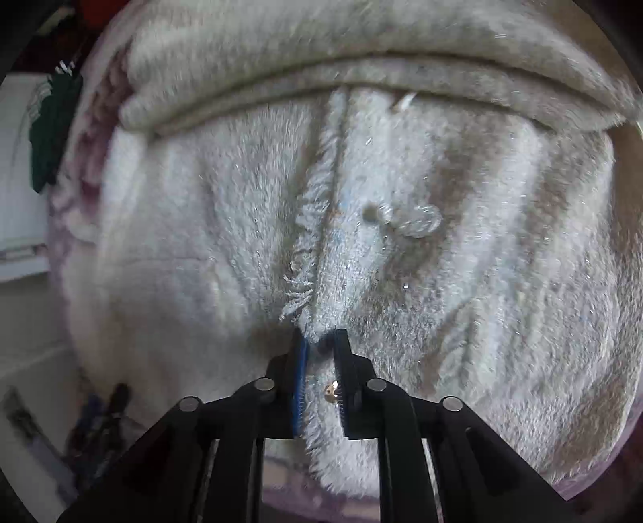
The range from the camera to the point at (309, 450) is 11.3cm.
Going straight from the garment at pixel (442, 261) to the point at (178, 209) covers 14.8cm.
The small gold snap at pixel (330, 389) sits 10.7cm from the camera.
